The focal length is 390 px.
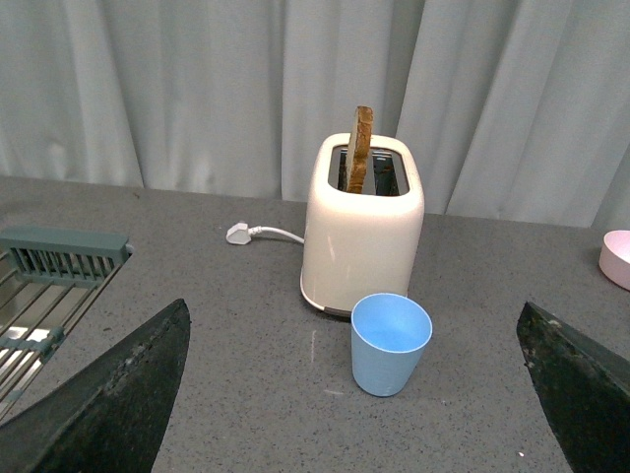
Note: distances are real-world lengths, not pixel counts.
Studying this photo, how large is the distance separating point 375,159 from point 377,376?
0.964 ft

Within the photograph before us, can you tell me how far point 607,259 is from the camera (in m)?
0.599

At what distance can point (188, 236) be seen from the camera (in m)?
0.636

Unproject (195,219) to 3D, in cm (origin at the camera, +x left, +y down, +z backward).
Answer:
(20.7, -4.0, -68.4)

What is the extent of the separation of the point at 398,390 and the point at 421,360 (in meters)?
0.065

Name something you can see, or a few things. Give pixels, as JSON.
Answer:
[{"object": "wire rack", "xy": [64, 254]}]

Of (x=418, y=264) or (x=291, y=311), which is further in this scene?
(x=418, y=264)

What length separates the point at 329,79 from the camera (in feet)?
2.053

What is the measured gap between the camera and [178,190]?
77.6 centimetres

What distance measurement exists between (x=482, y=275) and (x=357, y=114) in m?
0.325

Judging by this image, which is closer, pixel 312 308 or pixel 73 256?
pixel 312 308

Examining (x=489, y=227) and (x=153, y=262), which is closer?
(x=153, y=262)

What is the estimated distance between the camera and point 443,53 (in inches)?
23.00

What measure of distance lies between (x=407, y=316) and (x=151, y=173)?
586mm

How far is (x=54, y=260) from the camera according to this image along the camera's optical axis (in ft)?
2.007

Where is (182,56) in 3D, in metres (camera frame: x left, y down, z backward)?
(0.215, -0.302, -0.636)

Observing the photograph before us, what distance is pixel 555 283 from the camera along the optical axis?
0.585 meters

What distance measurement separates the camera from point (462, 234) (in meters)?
0.689
